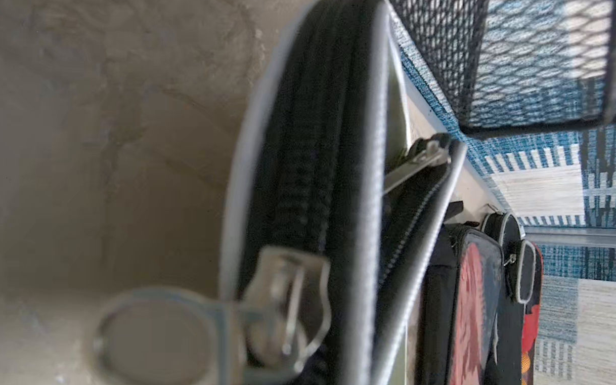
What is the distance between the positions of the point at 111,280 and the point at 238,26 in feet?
0.36

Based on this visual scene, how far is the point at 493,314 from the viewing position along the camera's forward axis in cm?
40.8

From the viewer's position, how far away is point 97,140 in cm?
10.7

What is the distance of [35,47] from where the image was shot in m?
0.10

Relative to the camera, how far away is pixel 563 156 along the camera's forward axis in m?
0.47

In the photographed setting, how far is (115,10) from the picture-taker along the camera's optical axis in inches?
4.50

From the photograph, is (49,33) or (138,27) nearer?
(49,33)

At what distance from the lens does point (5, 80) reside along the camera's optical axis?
0.09m

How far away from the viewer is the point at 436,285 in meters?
0.30

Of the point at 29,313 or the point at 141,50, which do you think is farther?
the point at 141,50

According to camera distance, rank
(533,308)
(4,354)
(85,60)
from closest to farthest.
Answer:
(4,354) < (85,60) < (533,308)

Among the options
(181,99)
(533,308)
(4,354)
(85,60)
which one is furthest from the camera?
(533,308)

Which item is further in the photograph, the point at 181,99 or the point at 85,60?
the point at 181,99

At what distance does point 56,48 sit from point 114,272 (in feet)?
0.21

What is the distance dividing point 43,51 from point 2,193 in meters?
0.04

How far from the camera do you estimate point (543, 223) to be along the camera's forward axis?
0.77 meters

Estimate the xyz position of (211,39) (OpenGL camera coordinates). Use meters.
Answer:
(-0.039, 0.057, -0.142)

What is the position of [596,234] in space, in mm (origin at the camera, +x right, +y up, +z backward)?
(609, -88, -738)

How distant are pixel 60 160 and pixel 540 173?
60.2 centimetres

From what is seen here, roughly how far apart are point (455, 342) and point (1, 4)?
33.8 cm

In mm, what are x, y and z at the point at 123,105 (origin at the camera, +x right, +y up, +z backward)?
(-62, 27, -114)

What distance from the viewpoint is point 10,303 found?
0.09 meters
